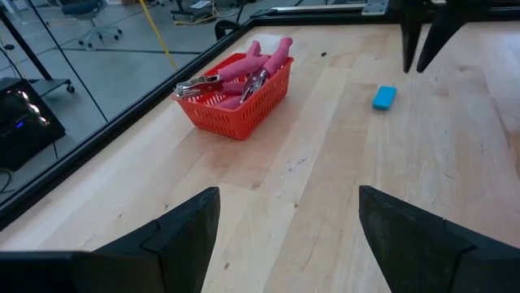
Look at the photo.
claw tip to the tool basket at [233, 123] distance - 22.3 centimetres.
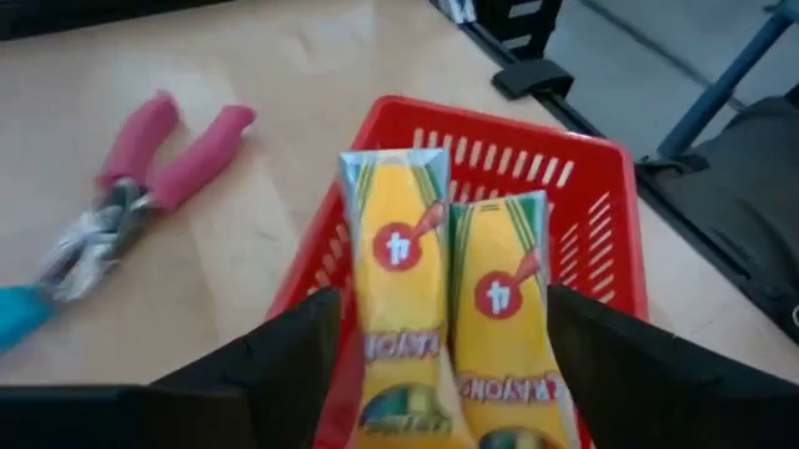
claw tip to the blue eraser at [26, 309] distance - 17.7 centimetres.
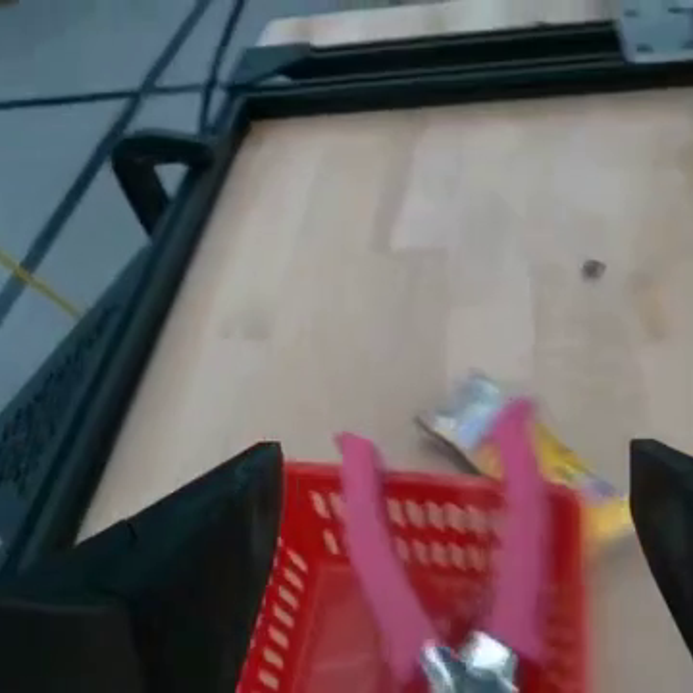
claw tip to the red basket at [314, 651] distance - 15.3 centimetres.
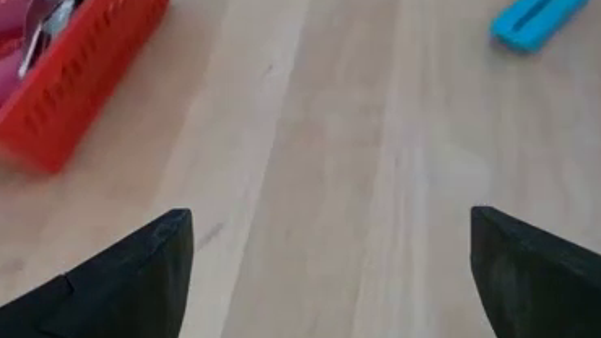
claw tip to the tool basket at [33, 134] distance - 16.2 centimetres.
